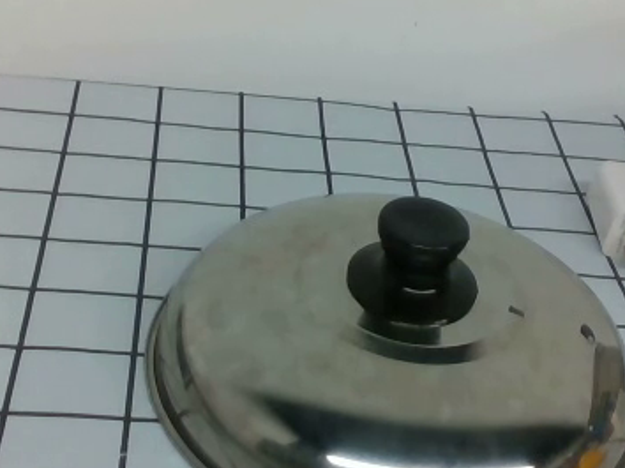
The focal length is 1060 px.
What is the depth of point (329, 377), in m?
0.422
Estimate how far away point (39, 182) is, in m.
0.589
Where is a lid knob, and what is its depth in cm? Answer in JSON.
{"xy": [408, 279], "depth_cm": 44.3}
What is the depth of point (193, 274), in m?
0.496
